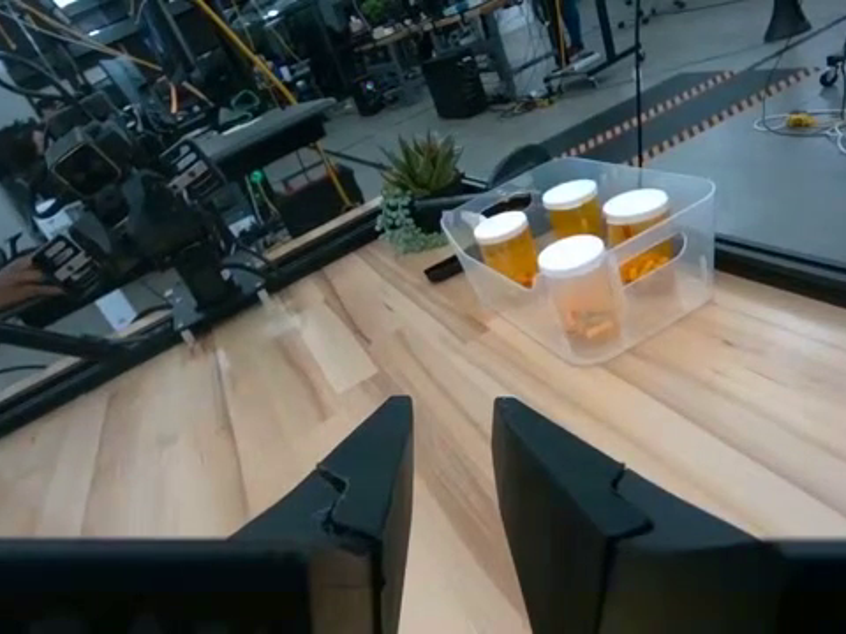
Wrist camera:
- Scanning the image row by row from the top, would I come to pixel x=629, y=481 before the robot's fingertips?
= no
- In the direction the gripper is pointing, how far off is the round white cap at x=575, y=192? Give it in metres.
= 0.384
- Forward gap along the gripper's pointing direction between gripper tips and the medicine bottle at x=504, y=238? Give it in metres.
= 0.365
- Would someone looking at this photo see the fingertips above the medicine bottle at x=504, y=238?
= no
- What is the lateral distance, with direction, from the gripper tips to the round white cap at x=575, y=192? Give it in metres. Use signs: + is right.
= 0.127
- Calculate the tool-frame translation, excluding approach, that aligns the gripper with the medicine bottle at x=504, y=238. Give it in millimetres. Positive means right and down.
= [67, 45]
